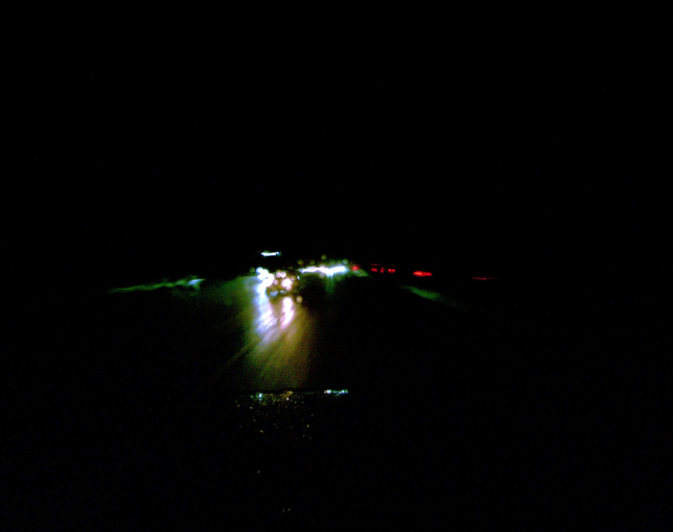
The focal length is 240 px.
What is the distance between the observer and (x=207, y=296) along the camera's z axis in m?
15.0

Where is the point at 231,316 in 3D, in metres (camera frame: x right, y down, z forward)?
(-3.84, 1.72, 8.55)

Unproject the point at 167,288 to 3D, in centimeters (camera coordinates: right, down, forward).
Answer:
(-1259, 146, 1742)

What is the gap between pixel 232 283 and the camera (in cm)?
2805

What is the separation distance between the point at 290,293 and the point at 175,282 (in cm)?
1052

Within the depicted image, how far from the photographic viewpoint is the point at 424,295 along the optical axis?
8929mm

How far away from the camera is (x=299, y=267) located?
38.3 m

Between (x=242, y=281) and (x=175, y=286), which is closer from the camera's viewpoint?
(x=175, y=286)

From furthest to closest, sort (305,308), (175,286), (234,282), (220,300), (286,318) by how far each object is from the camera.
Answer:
(234,282) → (175,286) → (220,300) → (305,308) → (286,318)

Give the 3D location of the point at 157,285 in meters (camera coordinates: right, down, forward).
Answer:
(-12.69, 1.18, 16.63)

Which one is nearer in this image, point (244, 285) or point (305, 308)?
point (305, 308)

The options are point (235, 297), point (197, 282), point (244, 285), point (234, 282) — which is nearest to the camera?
point (235, 297)

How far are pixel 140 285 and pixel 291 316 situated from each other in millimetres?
13038

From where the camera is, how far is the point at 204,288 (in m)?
21.0

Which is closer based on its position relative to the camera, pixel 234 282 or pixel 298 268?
pixel 234 282

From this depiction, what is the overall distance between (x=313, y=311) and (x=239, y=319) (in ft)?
8.46

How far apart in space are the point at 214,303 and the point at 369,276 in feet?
55.5

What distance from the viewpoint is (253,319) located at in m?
7.80

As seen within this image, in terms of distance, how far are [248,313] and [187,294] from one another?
10706 millimetres

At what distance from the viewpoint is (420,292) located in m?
9.17

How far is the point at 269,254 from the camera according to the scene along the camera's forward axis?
27.2m

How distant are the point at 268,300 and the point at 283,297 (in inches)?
64.9

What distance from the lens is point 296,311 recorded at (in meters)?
9.07
